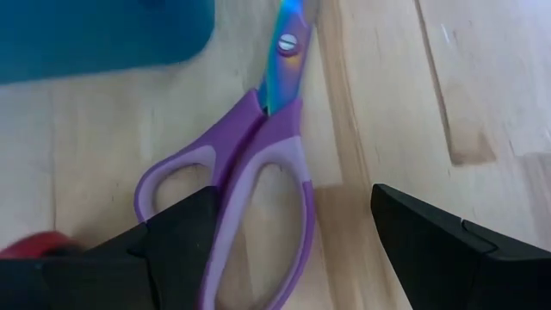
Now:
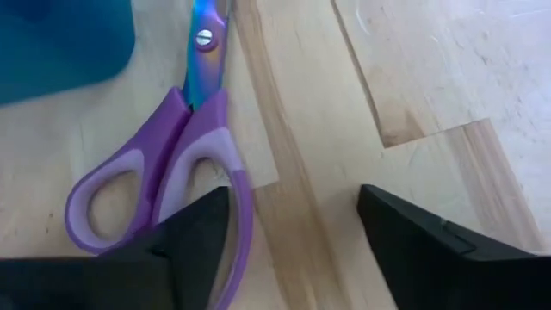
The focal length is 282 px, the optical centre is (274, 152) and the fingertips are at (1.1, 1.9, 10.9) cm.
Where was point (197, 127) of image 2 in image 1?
[271, 132]
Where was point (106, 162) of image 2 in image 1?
[177, 154]
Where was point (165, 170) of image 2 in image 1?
[235, 168]
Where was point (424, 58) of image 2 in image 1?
[509, 79]
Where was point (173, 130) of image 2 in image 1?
[246, 131]
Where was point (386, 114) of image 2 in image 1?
[459, 131]
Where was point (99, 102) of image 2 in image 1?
[172, 83]
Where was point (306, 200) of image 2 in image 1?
[366, 205]
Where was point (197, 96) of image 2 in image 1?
[274, 101]
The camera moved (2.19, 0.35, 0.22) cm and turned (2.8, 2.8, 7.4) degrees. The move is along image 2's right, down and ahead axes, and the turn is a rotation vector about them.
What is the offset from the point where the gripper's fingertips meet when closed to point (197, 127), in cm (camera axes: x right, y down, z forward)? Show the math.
In image 1: (271, 132)
Lens distortion: small
Without the rotation = (271, 132) rotated by (-2.8, -2.8, -7.4) degrees = (256, 147)
Shift in x = 256 - 197 = 59 px
Pixels from centre = 256 - 274 = -18 px
Depth = (focal length * move right - pixels from centre * move ahead) / shift = (282 * 2.19 - (-18) * 0.22) / 59 = (617.58 - (-3.96)) / 59 = 621.54 / 59 = 10.5 cm
Right of the camera = (x - centre x) * depth / focal length = (197 - 274) * 10.5 / 282 = -2.9 cm
Down from the camera = (y - centre y) * depth / focal length = (127 - 152) * 10.5 / 282 = -0.9 cm
From the fingertips = (right, down, depth) - fingertips = (-2.9, -0.9, 10.5) - (1.1, 1.9, 10.9) = (-4.0, -2.8, -0.4) cm
If I closed now, would that point be between the fingertips? no
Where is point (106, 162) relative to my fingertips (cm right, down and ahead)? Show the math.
In image 1: (177, 154)
Lens distortion: small
Without the rotation = (177, 154) rotated by (-2.8, -2.8, -7.4) degrees = (163, 182)
Shift in x = 163 - 106 = 57 px
Pixels from centre = 163 - 274 = -111 px
Depth = (focal length * move right - pixels from centre * move ahead) / shift = (282 * 2.19 - (-111) * 0.22) / 57 = (617.58 - (-24.42)) / 57 = 642 / 57 = 11.3 cm
Right of the camera = (x - centre x) * depth / focal length = (106 - 274) * 11.3 / 282 = -6.7 cm
Down from the camera = (y - centre y) * depth / focal length = (162 - 152) * 11.3 / 282 = 0.4 cm
From the fingertips = (right, down, depth) - fingertips = (-6.7, 0.4, 11.3) - (1.1, 1.9, 10.9) = (-7.8, -1.5, 0.4) cm
If I closed now, would that point be between the fingertips? no
